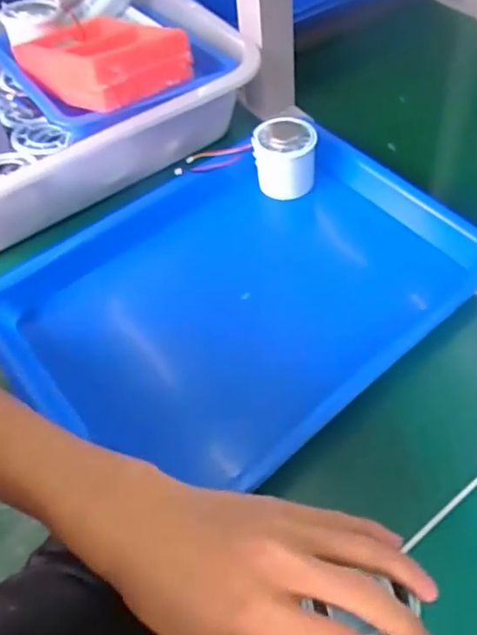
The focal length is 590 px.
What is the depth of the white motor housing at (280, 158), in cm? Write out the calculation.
Edge pixels: (284, 116), (284, 201)
True span ≈ 7.7 cm
Span in the image = 201 - 116 = 85 px
Depth = focal length * true span / span in the image = 590 * 7.7 / 85 = 53.4 cm
